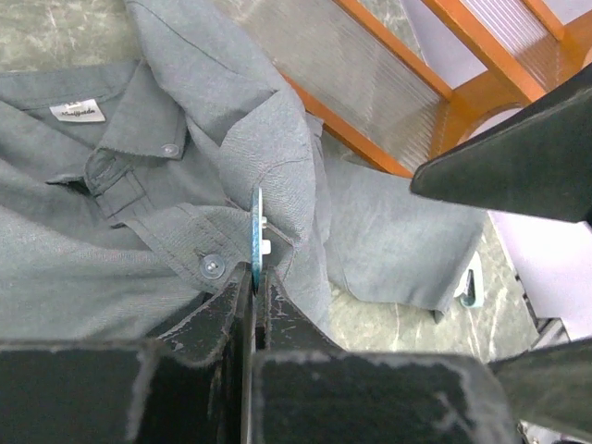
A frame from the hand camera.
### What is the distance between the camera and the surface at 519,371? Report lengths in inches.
Looks like 3.5 in.

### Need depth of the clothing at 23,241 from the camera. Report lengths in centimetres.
Approximately 20.6 cm.

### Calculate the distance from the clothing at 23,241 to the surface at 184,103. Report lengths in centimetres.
12.0 cm or so.

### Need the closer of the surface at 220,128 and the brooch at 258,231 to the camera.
Going with the brooch at 258,231.

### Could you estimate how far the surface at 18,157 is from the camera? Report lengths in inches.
Roughly 9.9 in from the viewpoint.

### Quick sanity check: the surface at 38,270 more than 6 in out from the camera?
Yes

